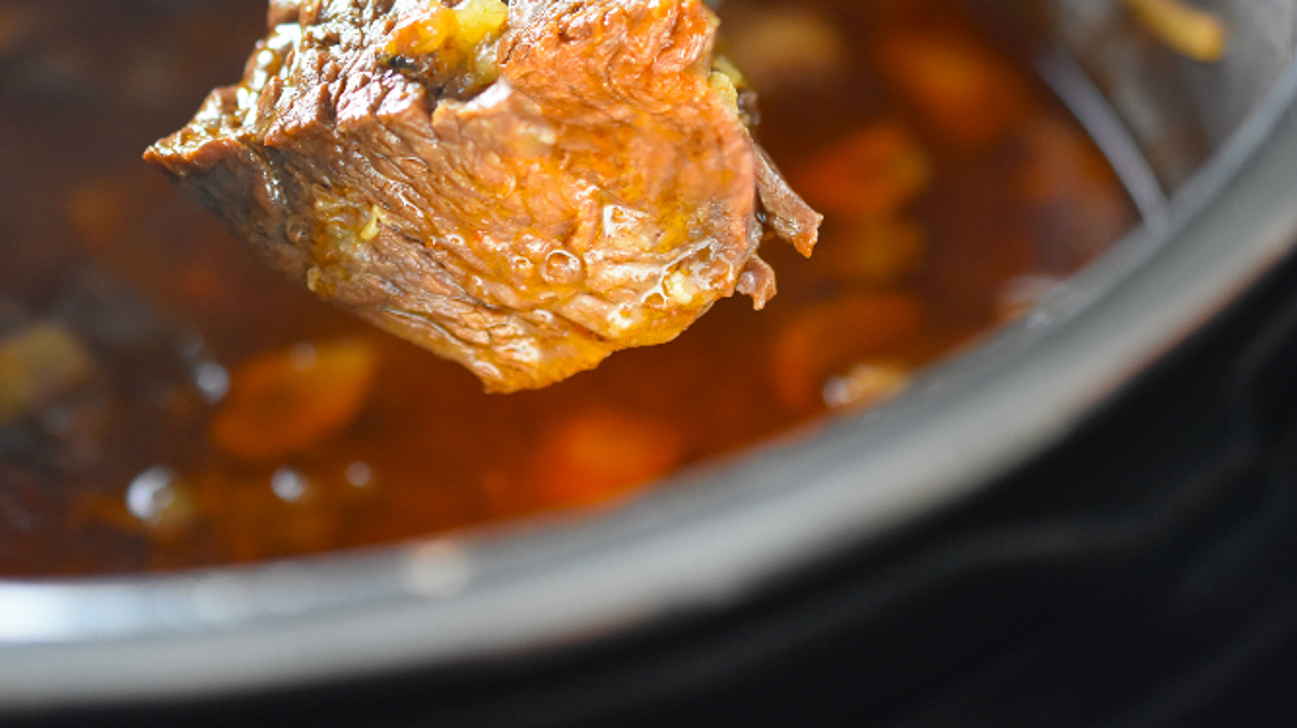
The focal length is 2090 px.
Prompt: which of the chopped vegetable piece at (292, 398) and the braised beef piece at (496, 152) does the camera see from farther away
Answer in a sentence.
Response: The chopped vegetable piece, it's more distant.

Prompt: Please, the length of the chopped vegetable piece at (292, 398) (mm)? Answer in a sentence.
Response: I'd guess 25 mm.

